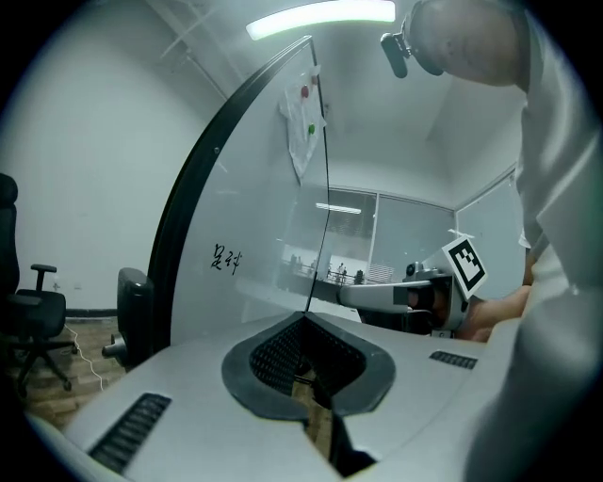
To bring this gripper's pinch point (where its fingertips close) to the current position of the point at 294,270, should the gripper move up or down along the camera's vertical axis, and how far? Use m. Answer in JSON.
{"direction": "down", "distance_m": 0.043}

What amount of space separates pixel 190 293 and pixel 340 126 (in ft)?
9.692

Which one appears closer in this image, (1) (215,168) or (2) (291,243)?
(1) (215,168)

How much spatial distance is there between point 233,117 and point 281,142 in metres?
0.114

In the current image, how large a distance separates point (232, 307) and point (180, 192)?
0.150m

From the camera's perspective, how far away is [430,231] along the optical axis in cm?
156.3

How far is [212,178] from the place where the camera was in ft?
0.353

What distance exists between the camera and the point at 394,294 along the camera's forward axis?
0.131 metres

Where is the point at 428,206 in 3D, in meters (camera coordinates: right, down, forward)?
(1.814, -0.504, 1.617)

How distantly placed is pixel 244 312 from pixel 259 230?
0.426 ft

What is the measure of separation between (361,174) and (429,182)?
1092 millimetres

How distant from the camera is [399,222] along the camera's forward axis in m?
1.699

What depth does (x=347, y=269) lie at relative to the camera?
177.4 cm

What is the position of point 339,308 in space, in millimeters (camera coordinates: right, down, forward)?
(462, 823, 1621)

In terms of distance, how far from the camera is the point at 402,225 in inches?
66.12

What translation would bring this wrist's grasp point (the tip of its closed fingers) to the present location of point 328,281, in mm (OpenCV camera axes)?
(337, 477, 1691)

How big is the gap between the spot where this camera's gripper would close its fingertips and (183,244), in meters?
0.114

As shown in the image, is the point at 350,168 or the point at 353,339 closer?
the point at 353,339

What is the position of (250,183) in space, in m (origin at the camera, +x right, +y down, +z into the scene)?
(-0.063, -0.072, 0.161)

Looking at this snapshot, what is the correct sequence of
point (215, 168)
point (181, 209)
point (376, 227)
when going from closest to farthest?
point (181, 209) → point (215, 168) → point (376, 227)

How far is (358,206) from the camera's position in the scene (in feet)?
6.181

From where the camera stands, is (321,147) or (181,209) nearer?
(181,209)

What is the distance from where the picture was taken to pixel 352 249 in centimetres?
180.6

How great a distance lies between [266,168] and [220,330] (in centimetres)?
22.6

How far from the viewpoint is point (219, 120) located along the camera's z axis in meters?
0.092

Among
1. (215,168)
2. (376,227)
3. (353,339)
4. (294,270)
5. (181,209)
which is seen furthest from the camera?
(376,227)

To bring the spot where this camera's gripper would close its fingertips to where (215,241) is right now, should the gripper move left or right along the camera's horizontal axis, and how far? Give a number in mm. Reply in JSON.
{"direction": "left", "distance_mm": 93}
